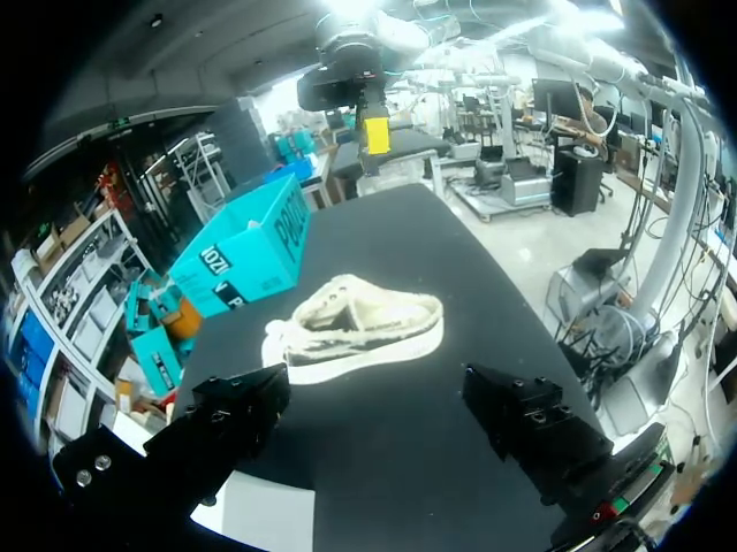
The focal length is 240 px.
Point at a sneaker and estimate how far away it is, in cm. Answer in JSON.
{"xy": [343, 336], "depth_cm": 25.3}
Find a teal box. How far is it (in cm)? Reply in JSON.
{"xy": [244, 259], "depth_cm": 42.8}
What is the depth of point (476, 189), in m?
2.060
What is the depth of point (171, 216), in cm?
276.0
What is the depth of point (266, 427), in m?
0.074
